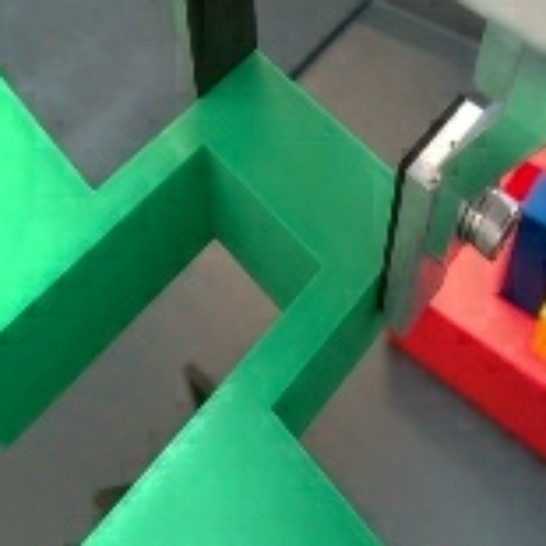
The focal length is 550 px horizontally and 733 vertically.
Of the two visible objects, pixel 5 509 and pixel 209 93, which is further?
pixel 5 509

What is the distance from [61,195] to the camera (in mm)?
146

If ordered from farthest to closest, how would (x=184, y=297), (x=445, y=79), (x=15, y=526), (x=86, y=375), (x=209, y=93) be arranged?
(x=445, y=79) → (x=184, y=297) → (x=86, y=375) → (x=15, y=526) → (x=209, y=93)

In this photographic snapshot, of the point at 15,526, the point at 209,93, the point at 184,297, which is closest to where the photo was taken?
the point at 209,93

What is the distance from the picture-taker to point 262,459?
4.48 inches

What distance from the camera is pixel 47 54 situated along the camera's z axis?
47.2cm

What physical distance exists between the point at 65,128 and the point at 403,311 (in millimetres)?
406

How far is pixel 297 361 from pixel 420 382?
0.286 m

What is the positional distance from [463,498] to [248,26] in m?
0.275

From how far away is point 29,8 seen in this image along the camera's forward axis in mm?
471

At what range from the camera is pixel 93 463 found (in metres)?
0.384

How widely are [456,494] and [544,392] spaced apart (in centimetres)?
7.3

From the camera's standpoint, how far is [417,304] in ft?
0.448

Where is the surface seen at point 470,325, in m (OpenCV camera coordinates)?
(0.124, 0.025, 0.343)

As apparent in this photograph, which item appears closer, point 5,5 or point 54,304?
point 54,304

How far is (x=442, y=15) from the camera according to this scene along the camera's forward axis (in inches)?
23.65

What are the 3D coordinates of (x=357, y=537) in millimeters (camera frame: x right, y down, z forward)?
(17, 39, 107)

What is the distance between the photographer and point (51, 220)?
0.467ft

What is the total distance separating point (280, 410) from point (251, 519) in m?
0.021

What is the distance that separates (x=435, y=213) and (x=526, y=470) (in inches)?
11.20

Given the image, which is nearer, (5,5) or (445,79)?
(5,5)

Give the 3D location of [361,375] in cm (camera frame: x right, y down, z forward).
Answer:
(6.4, 5.6, 39.6)

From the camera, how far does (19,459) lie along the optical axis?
39.1cm
